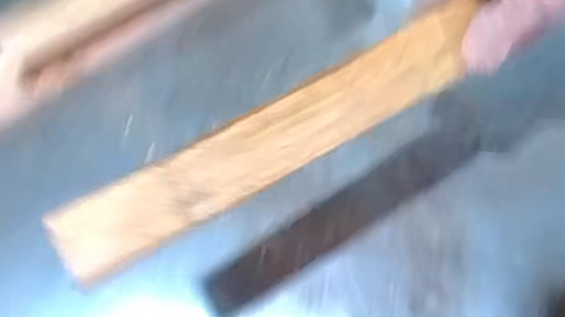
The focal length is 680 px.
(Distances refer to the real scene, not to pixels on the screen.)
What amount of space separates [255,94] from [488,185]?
0.698 ft

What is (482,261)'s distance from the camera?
50.8 cm

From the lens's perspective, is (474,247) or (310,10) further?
(310,10)

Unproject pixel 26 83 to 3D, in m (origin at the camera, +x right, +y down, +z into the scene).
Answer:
(-0.215, -0.063, 0.585)

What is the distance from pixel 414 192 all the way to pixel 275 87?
0.518 ft

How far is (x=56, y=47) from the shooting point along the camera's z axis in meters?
0.584

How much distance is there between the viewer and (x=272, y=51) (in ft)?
1.961

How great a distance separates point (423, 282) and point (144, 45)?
12.17 inches

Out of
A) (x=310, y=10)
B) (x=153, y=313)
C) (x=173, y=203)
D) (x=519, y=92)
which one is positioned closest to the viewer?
(x=173, y=203)

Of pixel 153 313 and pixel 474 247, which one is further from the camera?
pixel 153 313

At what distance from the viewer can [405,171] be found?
0.524 metres

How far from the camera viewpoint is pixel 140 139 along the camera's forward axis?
589mm

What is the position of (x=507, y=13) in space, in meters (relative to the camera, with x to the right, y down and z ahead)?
(0.120, -0.078, 0.359)

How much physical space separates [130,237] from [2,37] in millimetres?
322

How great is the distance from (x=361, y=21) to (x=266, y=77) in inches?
3.83

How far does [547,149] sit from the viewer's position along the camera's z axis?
538mm

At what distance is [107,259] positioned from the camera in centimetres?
33.4

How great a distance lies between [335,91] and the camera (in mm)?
360

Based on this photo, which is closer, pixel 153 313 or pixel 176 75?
pixel 176 75

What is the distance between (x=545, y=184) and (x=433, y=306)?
138 mm

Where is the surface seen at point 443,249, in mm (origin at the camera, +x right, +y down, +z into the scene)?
(123, 69, 509)

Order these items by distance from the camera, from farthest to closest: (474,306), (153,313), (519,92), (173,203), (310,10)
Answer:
1. (153,313)
2. (310,10)
3. (519,92)
4. (474,306)
5. (173,203)

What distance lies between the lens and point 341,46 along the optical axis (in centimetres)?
59.9
